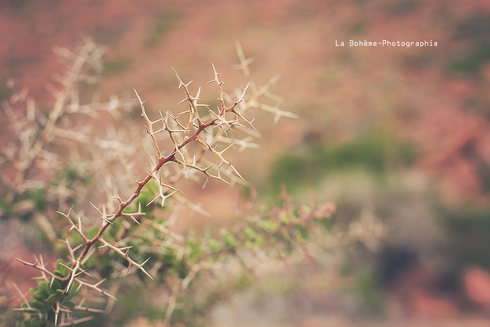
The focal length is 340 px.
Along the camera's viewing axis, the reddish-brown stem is twenty-two centimetres out.
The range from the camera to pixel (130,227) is thirty-one centimetres.
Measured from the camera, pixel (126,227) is thirty-one centimetres away.
